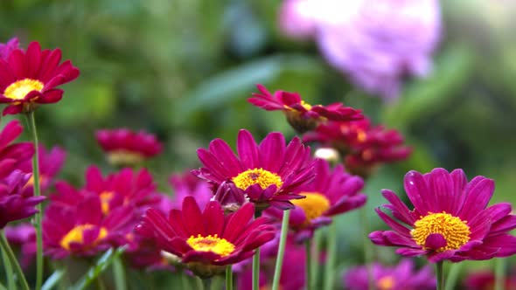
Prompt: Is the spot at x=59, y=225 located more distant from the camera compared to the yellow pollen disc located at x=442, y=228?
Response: yes

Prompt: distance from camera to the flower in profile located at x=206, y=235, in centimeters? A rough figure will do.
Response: ~33 centimeters

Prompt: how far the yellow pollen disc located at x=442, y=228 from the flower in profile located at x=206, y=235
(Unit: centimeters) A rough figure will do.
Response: ~7 centimeters

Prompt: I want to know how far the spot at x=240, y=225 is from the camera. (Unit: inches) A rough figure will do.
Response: ~13 inches

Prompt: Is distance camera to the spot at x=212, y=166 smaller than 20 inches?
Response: yes

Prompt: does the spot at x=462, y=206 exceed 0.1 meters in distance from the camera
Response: yes

